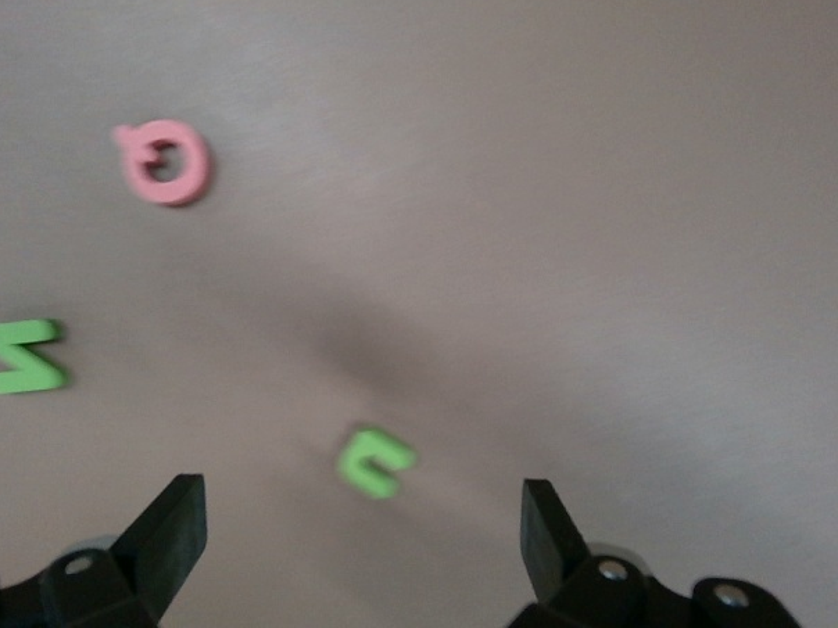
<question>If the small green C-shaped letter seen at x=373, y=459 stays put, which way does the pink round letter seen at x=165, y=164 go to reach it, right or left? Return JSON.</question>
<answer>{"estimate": "right"}</answer>
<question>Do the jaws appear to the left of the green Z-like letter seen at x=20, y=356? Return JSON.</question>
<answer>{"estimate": false}</answer>
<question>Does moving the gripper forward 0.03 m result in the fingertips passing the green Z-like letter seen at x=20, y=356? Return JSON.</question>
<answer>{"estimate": false}</answer>
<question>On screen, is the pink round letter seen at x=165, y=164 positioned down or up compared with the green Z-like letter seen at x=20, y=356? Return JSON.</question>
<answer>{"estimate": "up"}</answer>
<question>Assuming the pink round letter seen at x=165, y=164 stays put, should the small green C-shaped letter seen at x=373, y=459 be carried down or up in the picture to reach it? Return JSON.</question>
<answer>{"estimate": "up"}</answer>
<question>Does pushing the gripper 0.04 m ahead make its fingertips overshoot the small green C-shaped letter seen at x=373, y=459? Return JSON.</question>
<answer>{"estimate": false}</answer>
